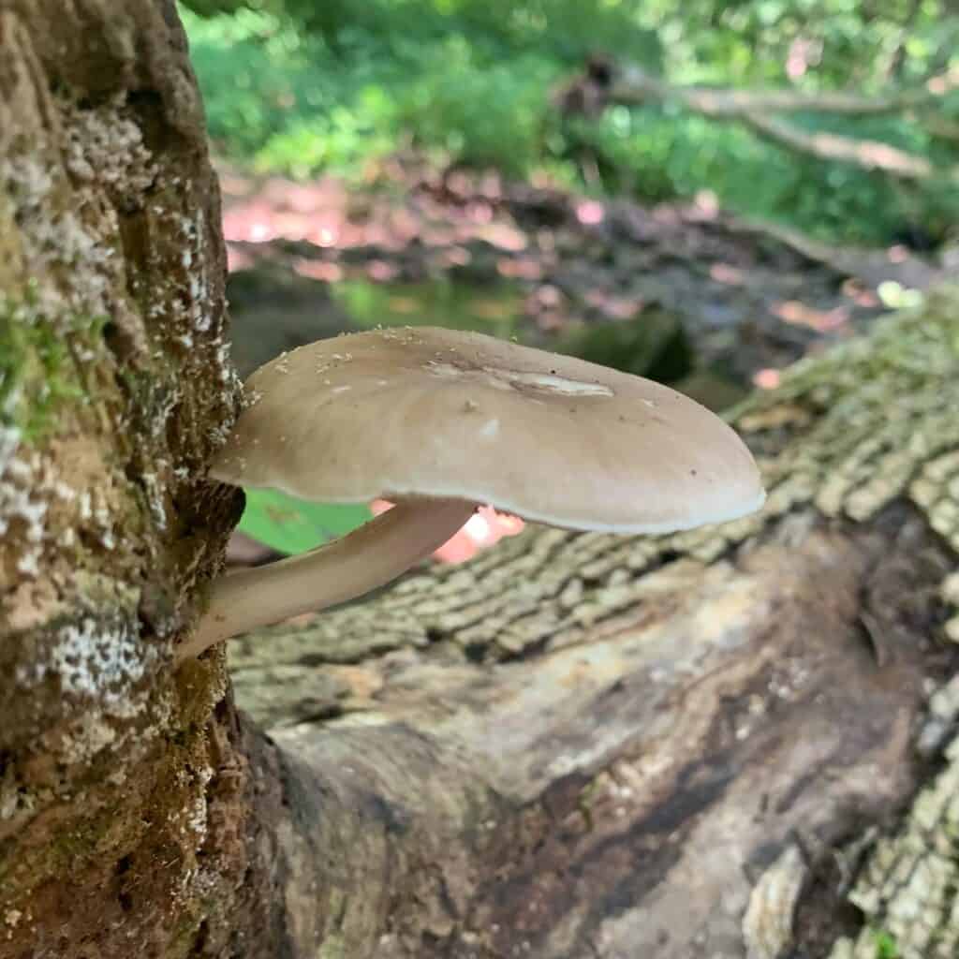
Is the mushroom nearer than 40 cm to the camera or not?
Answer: Yes
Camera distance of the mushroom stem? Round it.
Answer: 24 cm
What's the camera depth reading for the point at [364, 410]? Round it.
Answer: 21 cm
